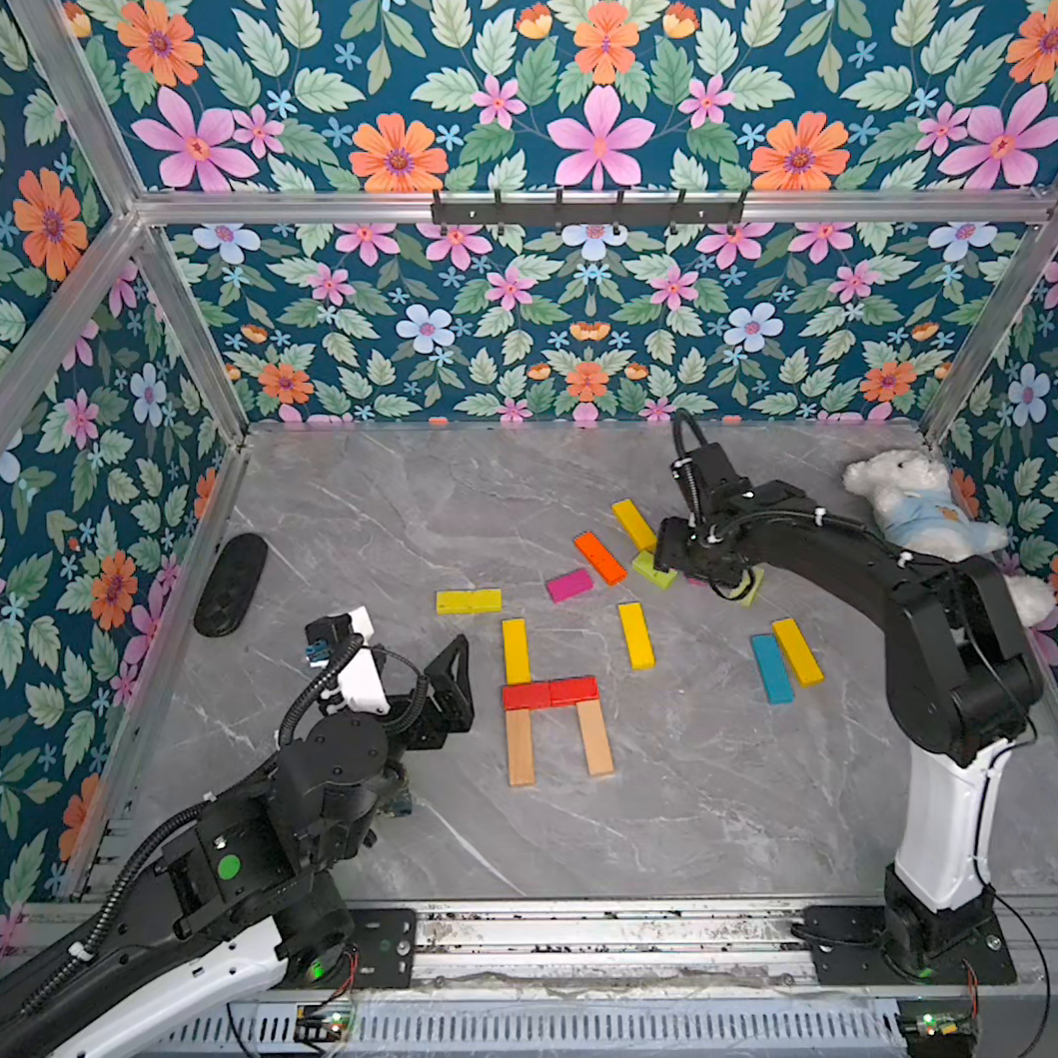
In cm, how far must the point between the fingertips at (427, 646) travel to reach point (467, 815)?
25.9
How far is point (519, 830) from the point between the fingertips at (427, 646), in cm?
27.5
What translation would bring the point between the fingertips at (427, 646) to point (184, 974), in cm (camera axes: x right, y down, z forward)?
-17.4, 23.6, -12.8
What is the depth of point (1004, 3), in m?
0.78
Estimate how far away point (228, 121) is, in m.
0.88
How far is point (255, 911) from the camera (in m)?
0.51
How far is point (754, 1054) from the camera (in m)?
0.70
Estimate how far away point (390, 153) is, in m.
0.91
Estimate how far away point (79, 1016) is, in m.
0.47
